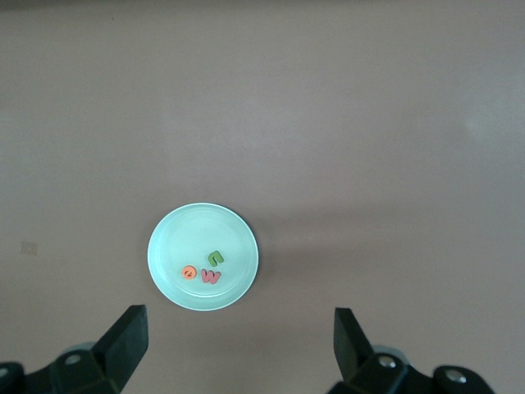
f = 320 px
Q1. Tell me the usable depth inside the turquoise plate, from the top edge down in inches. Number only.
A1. 0.8

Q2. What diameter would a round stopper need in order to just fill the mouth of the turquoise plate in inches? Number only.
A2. 7.3

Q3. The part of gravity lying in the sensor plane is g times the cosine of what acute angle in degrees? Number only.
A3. 85

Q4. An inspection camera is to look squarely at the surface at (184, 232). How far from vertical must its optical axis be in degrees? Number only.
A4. 2

